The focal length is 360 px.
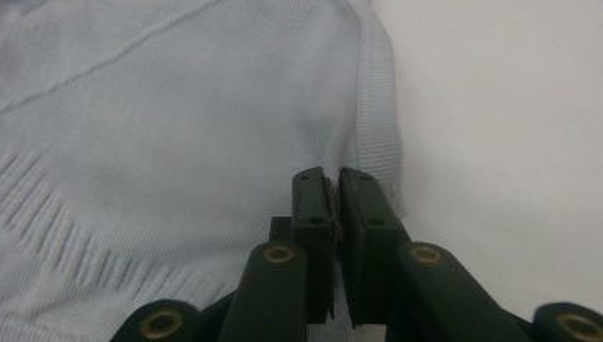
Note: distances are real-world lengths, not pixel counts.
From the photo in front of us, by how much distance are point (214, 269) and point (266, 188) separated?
0.03 metres

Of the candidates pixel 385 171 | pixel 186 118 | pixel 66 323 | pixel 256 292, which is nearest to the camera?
pixel 256 292

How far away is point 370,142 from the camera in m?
0.13

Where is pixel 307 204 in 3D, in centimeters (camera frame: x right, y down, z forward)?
(0.1, 0.8, 8.7)

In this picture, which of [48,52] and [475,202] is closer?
[475,202]

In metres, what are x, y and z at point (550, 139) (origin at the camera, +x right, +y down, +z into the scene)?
(0.106, -0.013, 0.152)

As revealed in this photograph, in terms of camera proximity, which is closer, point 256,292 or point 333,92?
point 256,292

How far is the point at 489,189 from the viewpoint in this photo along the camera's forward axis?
143mm

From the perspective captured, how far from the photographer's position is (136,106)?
15.1 cm

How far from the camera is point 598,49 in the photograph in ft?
0.56

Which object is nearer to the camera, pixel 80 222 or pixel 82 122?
pixel 80 222

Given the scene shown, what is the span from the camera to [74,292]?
10.4 centimetres

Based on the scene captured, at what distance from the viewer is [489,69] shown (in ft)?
0.55

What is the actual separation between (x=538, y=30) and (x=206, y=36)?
0.530ft

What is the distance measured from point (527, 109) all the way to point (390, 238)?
0.12 m

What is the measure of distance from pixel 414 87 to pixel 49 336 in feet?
0.53

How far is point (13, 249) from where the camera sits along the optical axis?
0.361ft

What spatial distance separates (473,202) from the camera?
14.0 cm

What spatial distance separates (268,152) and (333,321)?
6.8 centimetres

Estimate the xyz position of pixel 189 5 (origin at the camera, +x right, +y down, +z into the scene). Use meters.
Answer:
(-0.054, -0.081, 0.173)

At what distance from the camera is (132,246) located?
11.2 centimetres

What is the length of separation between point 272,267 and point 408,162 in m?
0.10

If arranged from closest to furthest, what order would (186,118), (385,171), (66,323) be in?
(66,323)
(385,171)
(186,118)
